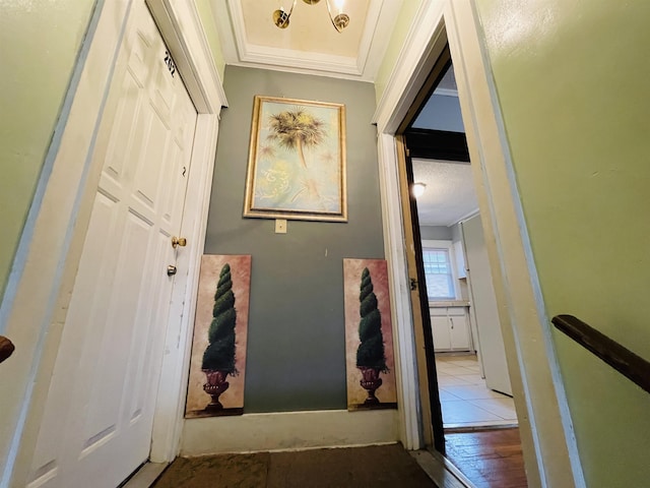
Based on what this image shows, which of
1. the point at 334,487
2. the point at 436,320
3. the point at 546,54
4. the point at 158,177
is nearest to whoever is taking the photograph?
the point at 546,54

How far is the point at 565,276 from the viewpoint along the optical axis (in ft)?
1.87

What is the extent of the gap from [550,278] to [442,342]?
464 centimetres

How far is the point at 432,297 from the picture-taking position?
5449mm

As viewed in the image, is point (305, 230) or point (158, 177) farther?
point (305, 230)

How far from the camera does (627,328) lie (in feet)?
1.52

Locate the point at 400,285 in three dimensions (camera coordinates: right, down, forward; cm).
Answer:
(47, 26, 157)

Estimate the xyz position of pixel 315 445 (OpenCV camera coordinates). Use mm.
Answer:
(-53, 1102, 1383)

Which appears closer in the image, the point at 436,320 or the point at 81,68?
the point at 81,68

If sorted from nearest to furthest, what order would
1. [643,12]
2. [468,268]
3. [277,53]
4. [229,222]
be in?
[643,12]
[229,222]
[277,53]
[468,268]

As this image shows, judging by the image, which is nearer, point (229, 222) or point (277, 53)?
point (229, 222)

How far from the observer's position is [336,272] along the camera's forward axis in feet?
5.49

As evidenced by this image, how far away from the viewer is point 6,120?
51 centimetres

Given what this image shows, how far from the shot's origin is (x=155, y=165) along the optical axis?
4.01 feet

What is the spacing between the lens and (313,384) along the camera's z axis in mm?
1480

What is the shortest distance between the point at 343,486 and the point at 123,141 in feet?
5.43

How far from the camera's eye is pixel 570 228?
56 centimetres

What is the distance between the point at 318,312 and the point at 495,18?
1505 mm

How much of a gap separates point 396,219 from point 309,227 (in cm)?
59

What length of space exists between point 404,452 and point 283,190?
5.51 ft

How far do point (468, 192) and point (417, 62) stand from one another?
3.38 metres

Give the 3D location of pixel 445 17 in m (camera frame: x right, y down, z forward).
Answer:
(0.49, -0.92, 1.04)

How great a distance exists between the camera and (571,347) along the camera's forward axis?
1.82 ft
